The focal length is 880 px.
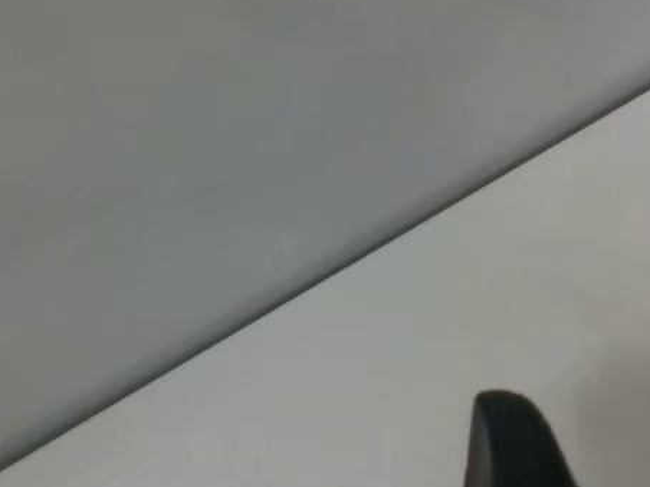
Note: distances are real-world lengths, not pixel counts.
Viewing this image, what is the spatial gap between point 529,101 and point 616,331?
0.14 metres

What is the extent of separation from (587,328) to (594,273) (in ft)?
0.12

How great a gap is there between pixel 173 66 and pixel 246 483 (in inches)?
8.08

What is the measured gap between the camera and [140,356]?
456mm

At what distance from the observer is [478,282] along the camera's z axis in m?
0.49

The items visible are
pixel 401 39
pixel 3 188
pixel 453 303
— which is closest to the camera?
pixel 3 188

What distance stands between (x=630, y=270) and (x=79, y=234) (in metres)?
0.30

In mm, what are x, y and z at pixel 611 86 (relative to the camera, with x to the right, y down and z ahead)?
(179, -98, 565)

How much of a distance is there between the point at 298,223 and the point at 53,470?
0.564ft

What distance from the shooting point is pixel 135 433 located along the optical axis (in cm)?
43.4

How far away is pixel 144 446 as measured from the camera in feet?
1.41

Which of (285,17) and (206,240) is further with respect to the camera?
(206,240)

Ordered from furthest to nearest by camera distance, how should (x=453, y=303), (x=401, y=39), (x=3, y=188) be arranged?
(x=453, y=303) > (x=401, y=39) > (x=3, y=188)

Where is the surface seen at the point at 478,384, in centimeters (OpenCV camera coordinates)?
(7.8, 7.2, 45.4)

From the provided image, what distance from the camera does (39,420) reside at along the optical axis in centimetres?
44.2

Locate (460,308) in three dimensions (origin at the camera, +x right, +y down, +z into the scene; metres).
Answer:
(0.074, 0.035, 0.481)

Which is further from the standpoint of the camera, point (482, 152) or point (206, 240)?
point (482, 152)

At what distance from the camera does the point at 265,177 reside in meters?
0.41

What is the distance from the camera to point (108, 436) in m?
0.43

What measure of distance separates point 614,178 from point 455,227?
0.340 ft

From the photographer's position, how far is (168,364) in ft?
1.57

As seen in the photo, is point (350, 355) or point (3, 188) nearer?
point (3, 188)

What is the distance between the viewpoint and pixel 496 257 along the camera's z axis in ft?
1.65
